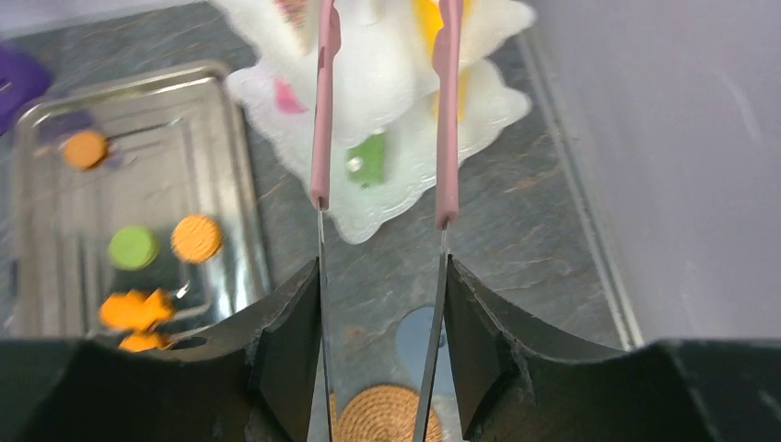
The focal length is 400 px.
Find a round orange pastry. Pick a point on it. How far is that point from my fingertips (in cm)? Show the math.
Where the fingertips would meet: pixel (384, 267), depth ≈ 15.0 cm
Round orange pastry: pixel (196, 237), depth ≈ 41.1 cm
Forward = object depth − fingertip depth = 41.1 − 15.0 = 26.1 cm
Right of the fingertips ≈ -19.7 cm
Down from the fingertips ≈ -0.1 cm
Total distance = √(forward² + right² + down²) = √(26.1² + (-19.7)² + (-0.1)²) = 32.7 cm
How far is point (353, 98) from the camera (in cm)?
29.7
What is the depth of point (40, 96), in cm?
46.7
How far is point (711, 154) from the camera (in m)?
0.300
